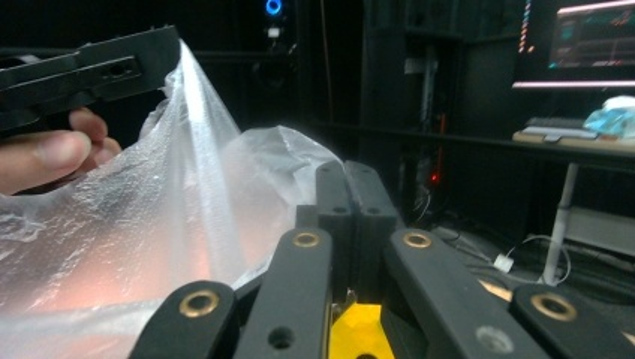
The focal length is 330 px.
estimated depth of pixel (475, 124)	1.79 m
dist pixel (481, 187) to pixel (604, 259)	0.61 m
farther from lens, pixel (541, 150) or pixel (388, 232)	pixel (541, 150)
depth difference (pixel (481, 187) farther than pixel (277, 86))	0.25 m
